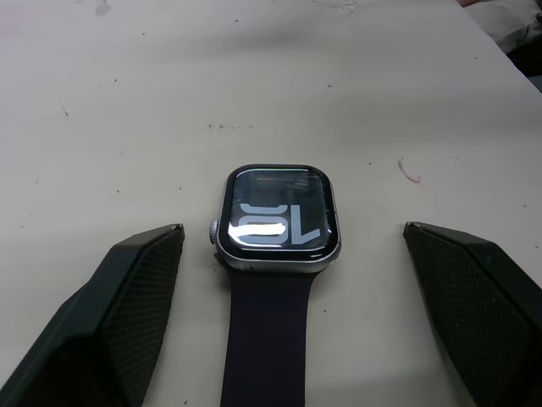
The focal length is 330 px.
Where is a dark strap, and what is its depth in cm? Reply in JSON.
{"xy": [264, 370], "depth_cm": 7.9}
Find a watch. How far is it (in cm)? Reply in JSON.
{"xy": [275, 235], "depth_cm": 9.1}
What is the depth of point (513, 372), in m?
0.059
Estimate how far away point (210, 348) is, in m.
0.085
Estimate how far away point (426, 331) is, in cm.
8.7
